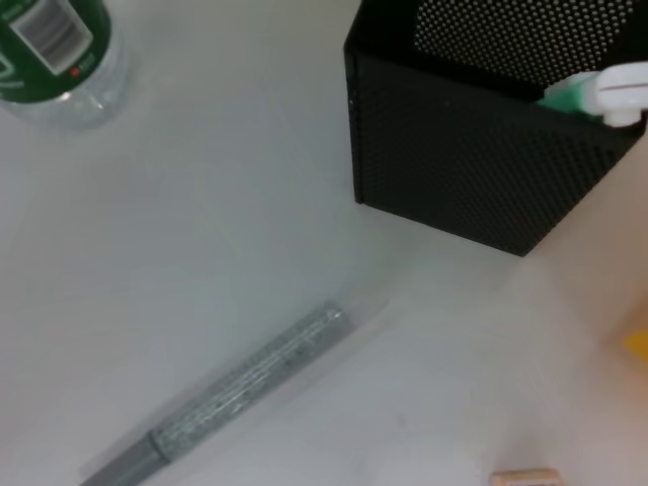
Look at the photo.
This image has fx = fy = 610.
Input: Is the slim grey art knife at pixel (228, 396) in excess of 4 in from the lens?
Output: Yes.
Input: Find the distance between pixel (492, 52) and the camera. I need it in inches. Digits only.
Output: 9.6
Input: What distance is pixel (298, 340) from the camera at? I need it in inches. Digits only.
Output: 8.9
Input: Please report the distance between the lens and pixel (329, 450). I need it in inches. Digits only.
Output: 8.8
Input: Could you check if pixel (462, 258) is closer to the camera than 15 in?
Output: Yes.
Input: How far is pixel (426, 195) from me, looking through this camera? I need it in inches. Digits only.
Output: 8.4
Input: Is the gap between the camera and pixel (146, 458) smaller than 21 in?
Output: Yes.
